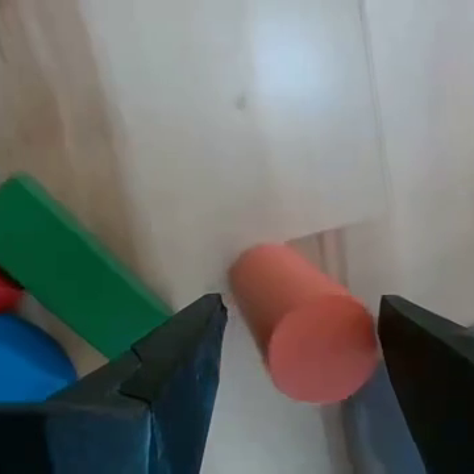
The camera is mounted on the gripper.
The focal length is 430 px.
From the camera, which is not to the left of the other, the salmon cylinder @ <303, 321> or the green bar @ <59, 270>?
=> the salmon cylinder
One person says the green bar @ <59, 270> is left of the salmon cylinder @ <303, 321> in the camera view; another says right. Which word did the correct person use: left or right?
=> left
